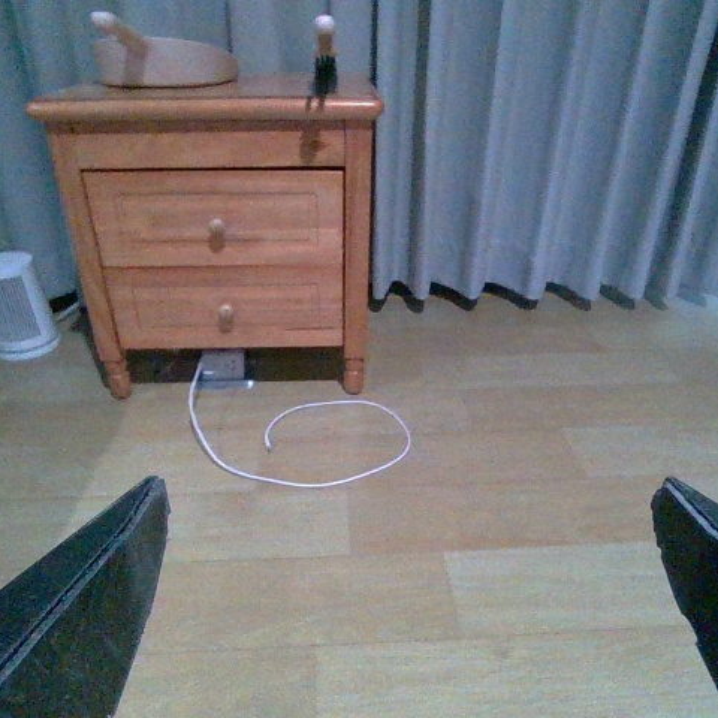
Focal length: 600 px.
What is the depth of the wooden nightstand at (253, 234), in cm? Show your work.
True span ≈ 45.7 cm
Edges: (72, 238), (368, 233)
Span in pixels = sqrt((368 - 72)^2 + (238 - 233)^2) = 296 px
Depth = focal length * true span / span in pixels = 600 * 45.7 / 296 = 92.6 cm
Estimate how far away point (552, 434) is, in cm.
100.0
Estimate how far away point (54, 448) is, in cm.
96.9
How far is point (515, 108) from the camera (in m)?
1.107
